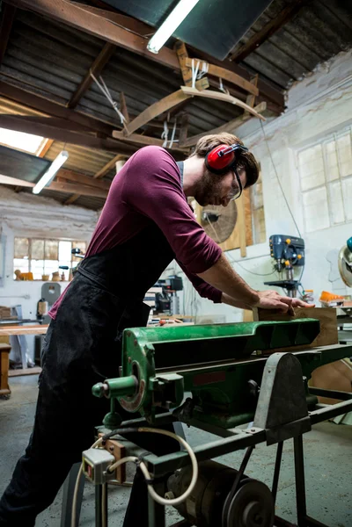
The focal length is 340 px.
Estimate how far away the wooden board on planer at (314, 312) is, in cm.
118.5
